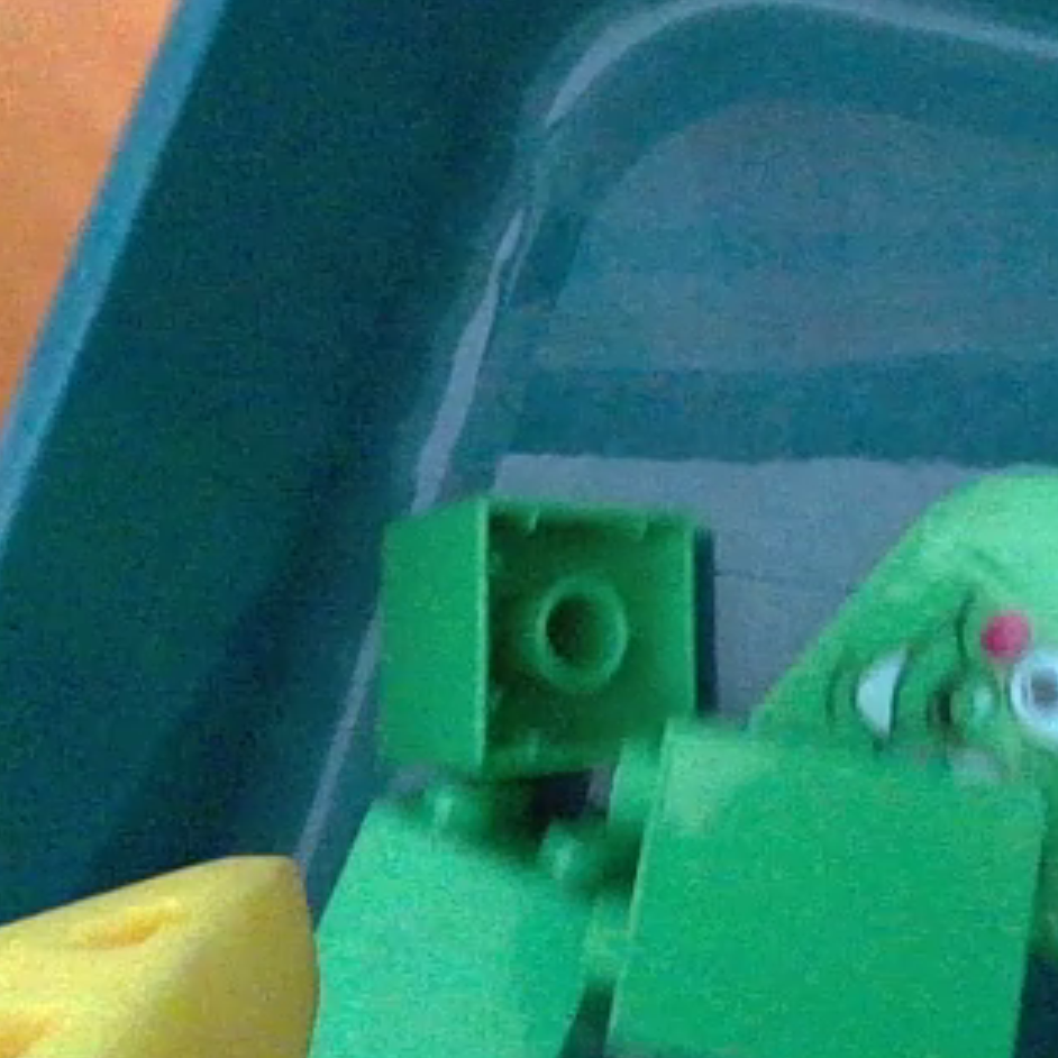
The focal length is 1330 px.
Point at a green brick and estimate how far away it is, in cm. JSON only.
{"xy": [823, 928], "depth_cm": 13.2}
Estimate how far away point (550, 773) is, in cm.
16.1
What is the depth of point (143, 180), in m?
0.135
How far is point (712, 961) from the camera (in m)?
0.133
